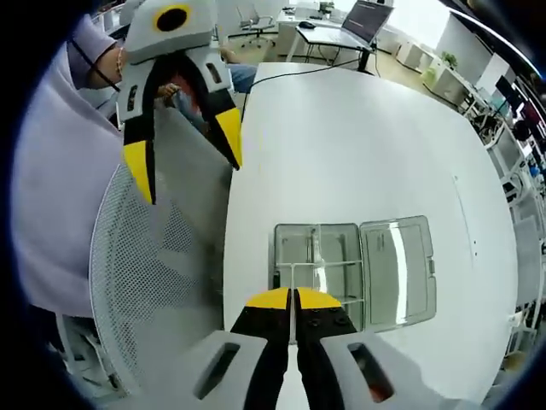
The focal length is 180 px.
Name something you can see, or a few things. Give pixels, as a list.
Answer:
- open clear compartment box [354,272]

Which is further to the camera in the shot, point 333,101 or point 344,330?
point 333,101

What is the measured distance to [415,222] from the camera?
228mm

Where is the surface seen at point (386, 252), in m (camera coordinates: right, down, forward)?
(0.149, 0.065, 0.231)

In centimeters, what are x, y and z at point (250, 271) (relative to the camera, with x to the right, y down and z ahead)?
(-5.4, 9.5, 25.6)

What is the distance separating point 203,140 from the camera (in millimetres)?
268

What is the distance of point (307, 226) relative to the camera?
0.247 meters

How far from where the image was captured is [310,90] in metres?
0.435

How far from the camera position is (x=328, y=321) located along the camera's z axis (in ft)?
0.232

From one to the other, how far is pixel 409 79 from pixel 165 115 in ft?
13.471

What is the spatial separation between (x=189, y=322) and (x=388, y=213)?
15.32 inches

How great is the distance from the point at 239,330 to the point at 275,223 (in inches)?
8.88

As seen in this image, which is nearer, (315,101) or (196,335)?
(196,335)

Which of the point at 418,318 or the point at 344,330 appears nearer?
the point at 344,330

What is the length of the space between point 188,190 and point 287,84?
424mm

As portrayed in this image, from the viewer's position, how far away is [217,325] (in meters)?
0.237

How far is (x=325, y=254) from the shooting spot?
26.9 centimetres

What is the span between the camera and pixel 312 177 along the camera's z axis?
12.65 inches
